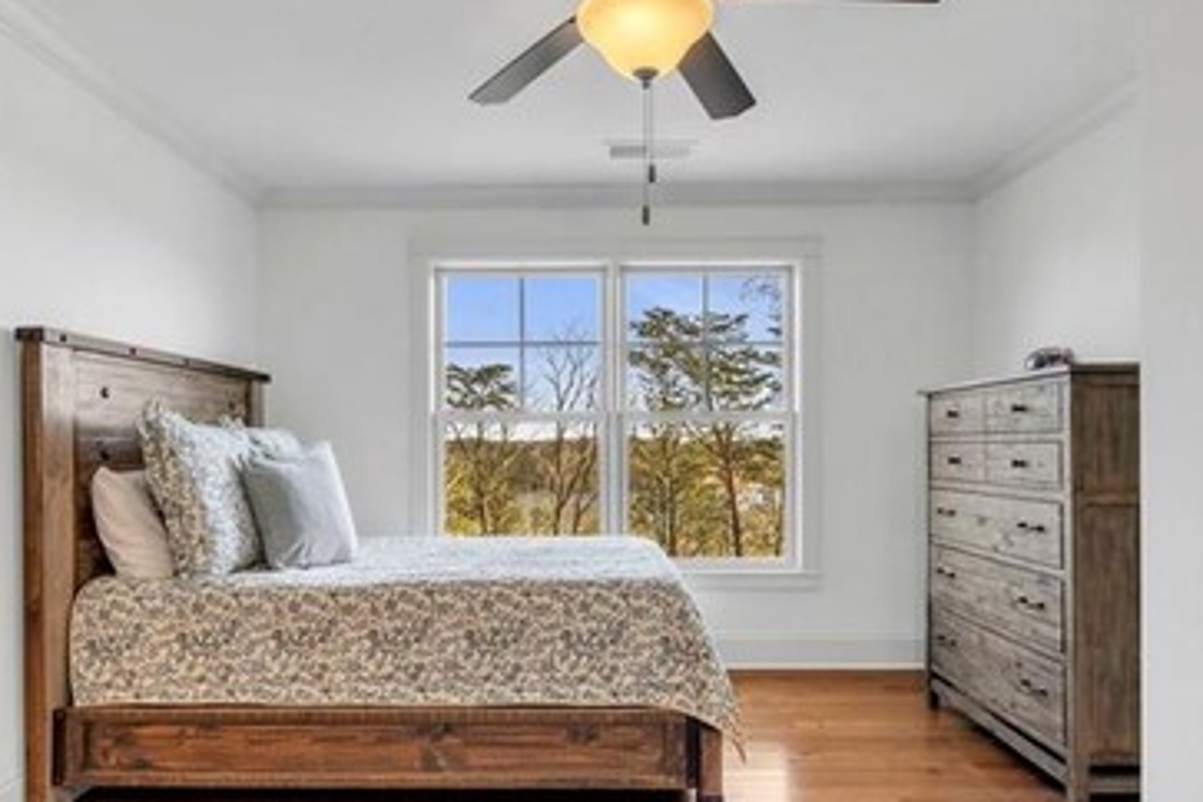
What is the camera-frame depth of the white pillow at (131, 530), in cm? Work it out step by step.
Opposite edges: (111, 467), (145, 581)
Actual size across the line of sight ≈ 36.8 cm
Size in the image = √((145 − 111)² + (581 − 467)²) = 119 px
Focal length ≈ 1000 px
Distance from the camera = focal length × actual size / size in the image = 1000 × 36.8 / 119 = 309.2 cm
